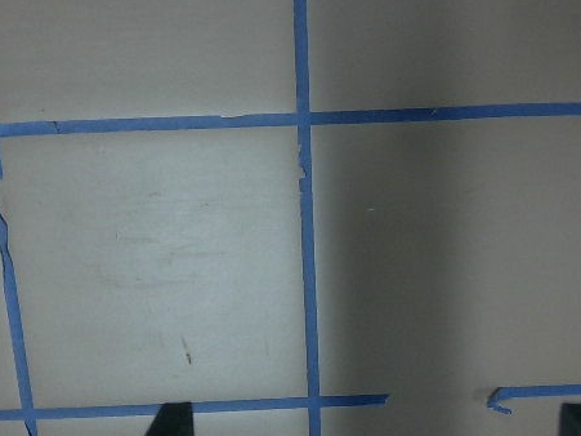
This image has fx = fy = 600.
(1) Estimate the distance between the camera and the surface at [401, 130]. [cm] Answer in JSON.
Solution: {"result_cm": 45.7}
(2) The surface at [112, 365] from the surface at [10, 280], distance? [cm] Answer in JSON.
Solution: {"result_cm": 10.7}
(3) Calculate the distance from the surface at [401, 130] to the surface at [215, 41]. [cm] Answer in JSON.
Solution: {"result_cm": 15.6}
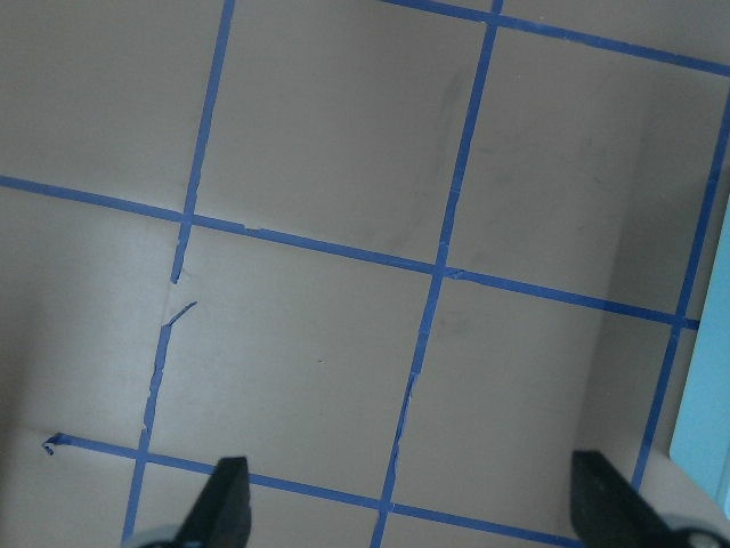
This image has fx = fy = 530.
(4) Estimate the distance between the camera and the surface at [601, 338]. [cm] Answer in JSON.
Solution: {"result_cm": 51.7}
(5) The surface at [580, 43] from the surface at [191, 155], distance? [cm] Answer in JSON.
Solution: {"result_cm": 38.4}
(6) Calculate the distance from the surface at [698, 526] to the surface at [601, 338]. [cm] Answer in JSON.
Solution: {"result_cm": 22.1}
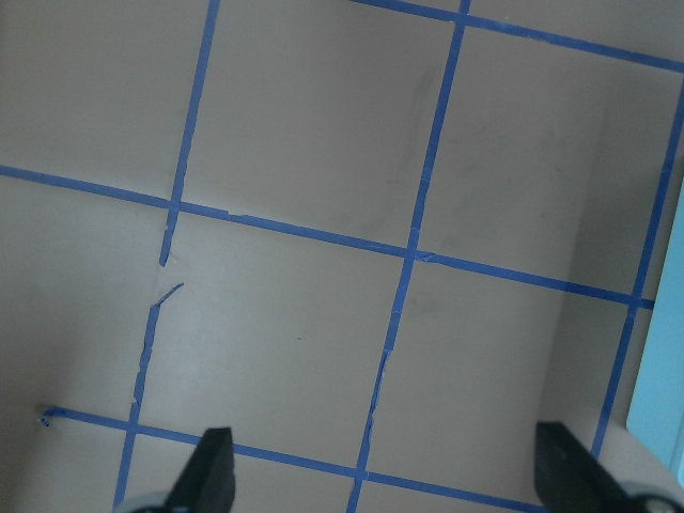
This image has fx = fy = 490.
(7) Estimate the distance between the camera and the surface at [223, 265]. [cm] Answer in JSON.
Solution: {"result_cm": 51.2}
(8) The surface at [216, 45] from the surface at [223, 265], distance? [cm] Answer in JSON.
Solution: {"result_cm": 22.3}
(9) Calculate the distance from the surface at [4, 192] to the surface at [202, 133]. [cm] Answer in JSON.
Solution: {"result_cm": 21.4}
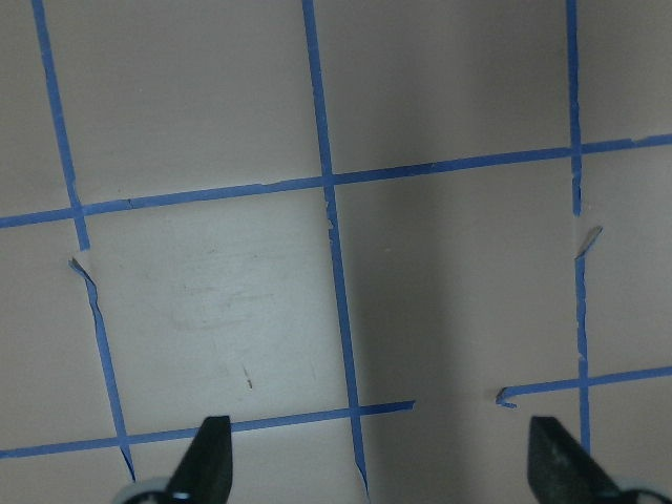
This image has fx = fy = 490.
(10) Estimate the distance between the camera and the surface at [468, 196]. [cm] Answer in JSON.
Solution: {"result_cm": 47.3}
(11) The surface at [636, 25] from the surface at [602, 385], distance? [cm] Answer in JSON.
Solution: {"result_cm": 35.8}
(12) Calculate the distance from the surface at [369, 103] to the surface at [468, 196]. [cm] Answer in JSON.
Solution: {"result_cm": 13.1}
